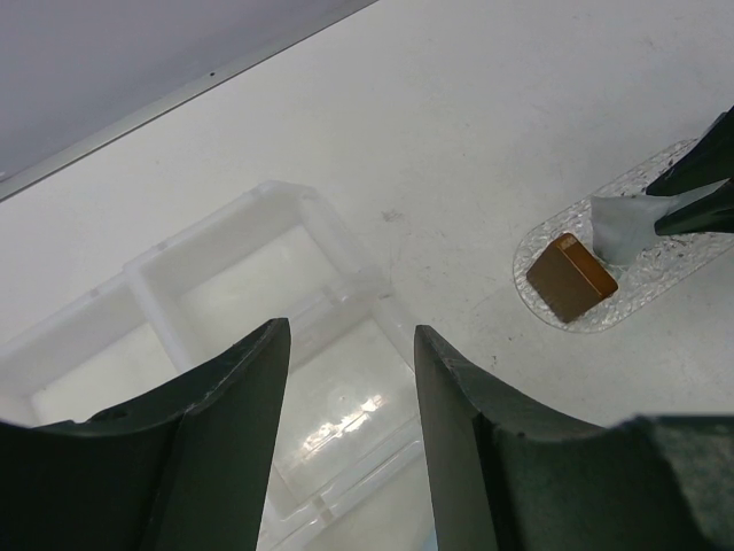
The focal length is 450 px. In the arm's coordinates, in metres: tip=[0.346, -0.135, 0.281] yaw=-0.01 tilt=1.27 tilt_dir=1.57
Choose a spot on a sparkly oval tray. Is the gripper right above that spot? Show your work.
Sparkly oval tray: at (677, 257)
Spot straight below the gripper: (371, 412)
Error right in the picture ≈ 0.297 m
Error up in the picture ≈ 0.147 m
Picture right, in the arm's axes = (cos(yaw), sin(yaw)) = (cos(-0.01), sin(-0.01)) = (1.000, -0.010)
Picture up, in the arm's axes = (-sin(yaw), cos(yaw)) = (0.010, 1.000)
Move = error right × picture right + error up × picture up = 0.297 × (1.000, -0.010) + 0.147 × (0.010, 1.000) = (0.298, 0.144) m
Target = tip + move = (0.346, -0.135) + (0.298, 0.144) = (0.644, 0.009) m
Length of the move = √(0.298² + 0.144²) = 0.331 m
Lined up (within 0.02 m)? 0.331 ≥ 0.02, so no
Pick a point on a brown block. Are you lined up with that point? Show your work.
Brown block: at (567, 276)
Spot straight below the gripper: (371, 412)
Error right in the picture ≈ 0.160 m
Error up in the picture ≈ 0.102 m
Picture right, in the arm's axes = (cos(yaw), sin(yaw)) = (cos(-0.01), sin(-0.01)) = (1.000, -0.010)
Picture up, in the arm's axes = (-sin(yaw), cos(yaw)) = (0.010, 1.000)
Move = error right × picture right + error up × picture up = 0.160 × (1.000, -0.010) + 0.102 × (0.010, 1.000) = (0.161, 0.100) m
Target = tip + move = (0.346, -0.135) + (0.161, 0.100) = (0.507, -0.035) m
Length of the move = √(0.161² + 0.100²) = 0.190 m
Lined up (within 0.02 m)? 0.190 ≥ 0.02, so no
